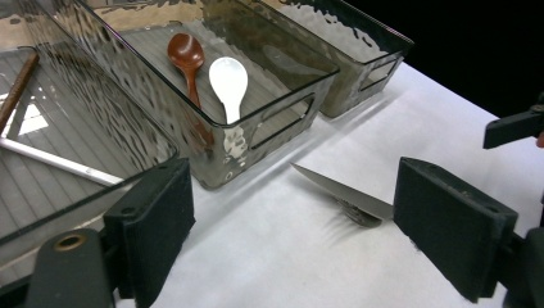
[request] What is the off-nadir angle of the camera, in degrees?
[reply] 44
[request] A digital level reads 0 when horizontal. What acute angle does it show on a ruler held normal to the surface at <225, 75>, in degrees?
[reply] 74
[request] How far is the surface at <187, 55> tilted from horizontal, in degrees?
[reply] 11
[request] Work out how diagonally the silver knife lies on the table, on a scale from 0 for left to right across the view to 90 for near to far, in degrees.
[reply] 17
